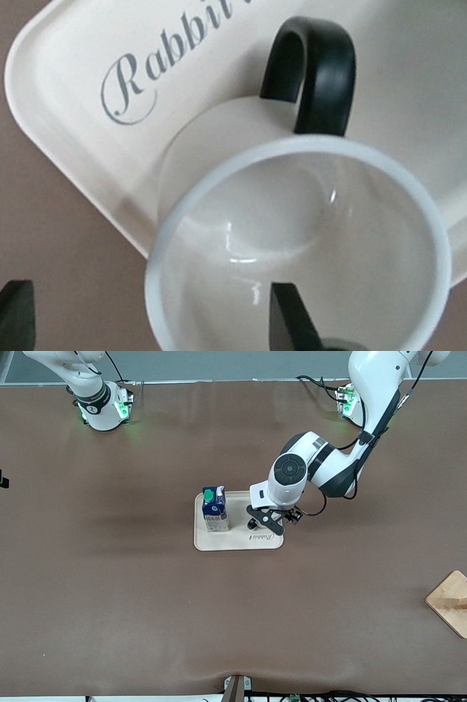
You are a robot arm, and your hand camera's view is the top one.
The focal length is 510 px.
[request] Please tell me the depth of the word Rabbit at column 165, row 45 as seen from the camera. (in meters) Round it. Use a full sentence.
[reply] The word Rabbit at column 165, row 45 is at a depth of 0.22m.
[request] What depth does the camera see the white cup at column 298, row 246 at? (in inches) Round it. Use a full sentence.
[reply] Relative to the camera, the white cup at column 298, row 246 sits at a depth of 10in.
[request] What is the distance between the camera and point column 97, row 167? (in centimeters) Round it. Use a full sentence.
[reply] The camera is separated from point column 97, row 167 by 23cm.
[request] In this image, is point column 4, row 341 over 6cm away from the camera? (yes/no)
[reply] Yes.
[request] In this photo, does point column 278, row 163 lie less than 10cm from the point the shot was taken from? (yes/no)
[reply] No.
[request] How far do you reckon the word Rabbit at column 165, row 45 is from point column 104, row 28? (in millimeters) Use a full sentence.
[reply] The direct distance between the word Rabbit at column 165, row 45 and point column 104, row 28 works out to 27mm.
